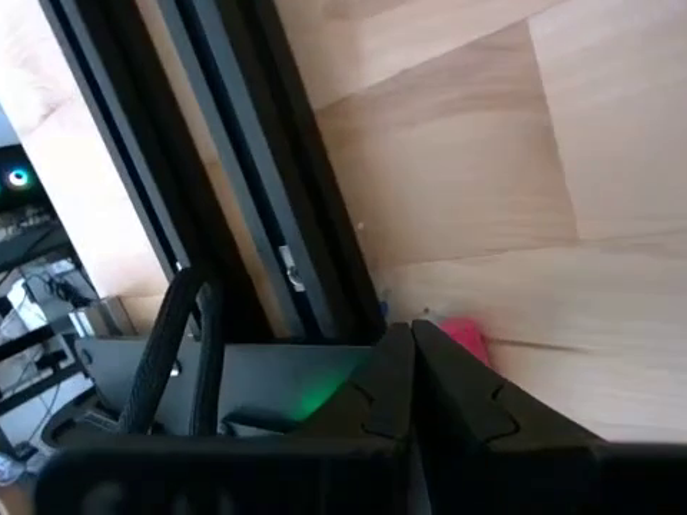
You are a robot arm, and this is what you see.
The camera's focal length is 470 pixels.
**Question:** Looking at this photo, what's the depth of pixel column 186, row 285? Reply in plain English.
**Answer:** Approximately 0.162 meters.

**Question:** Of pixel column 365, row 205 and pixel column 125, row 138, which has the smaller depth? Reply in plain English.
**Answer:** Pixel column 365, row 205 sits closer.

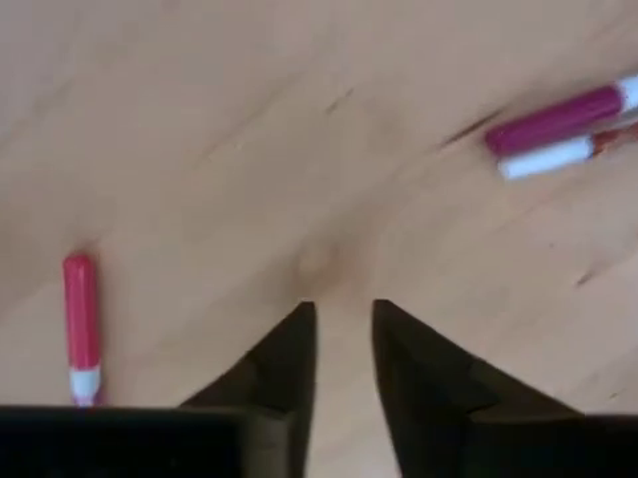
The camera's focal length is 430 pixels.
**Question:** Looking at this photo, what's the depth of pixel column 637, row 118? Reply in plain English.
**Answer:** Approximately 0.167 meters.

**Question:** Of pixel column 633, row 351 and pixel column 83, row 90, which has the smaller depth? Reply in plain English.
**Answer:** Pixel column 83, row 90 sits closer.

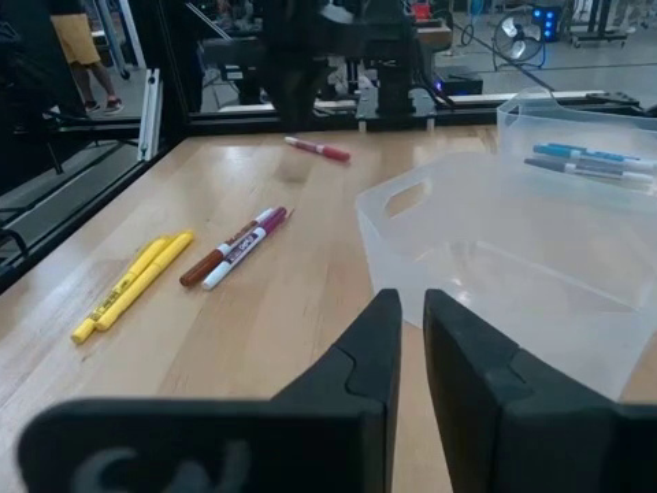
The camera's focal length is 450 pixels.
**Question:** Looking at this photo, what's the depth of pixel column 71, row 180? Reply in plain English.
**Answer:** Approximately 0.642 meters.

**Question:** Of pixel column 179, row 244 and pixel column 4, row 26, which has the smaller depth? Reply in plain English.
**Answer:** Pixel column 179, row 244 sits closer.

